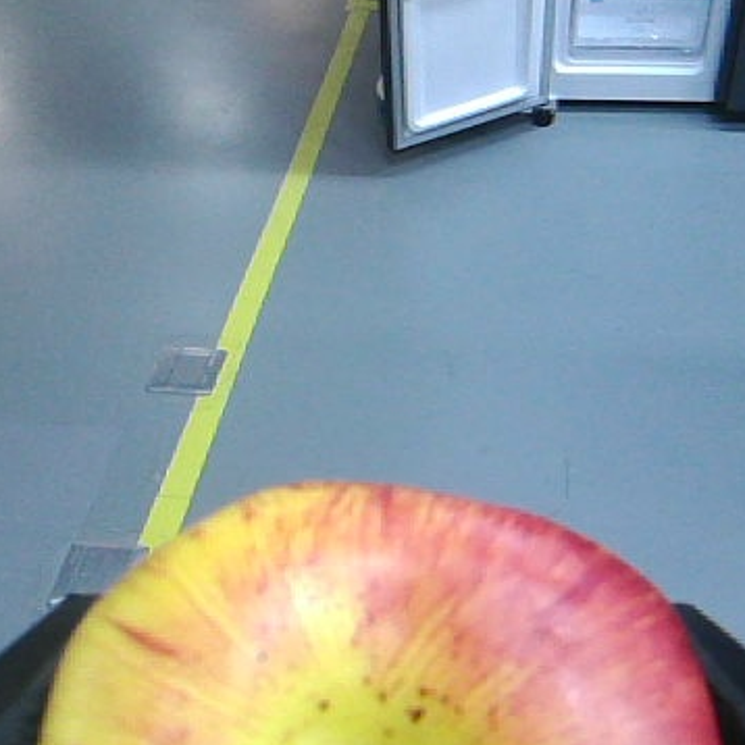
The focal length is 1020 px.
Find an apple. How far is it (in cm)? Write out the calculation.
Pixel: (371, 714)
Edge pixels: (46, 715), (712, 715)
Apparent size = 712 - 46 = 666 px
Physical size ≈ 5.9 cm
Depth = focal length × physical size / apparent size = 1020 × 5.9 / 666 = 9.0 cm
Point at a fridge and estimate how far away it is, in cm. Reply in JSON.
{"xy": [496, 34], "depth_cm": 214.2}
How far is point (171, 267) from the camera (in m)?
2.045
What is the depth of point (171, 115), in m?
2.499
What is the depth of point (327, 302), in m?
1.930
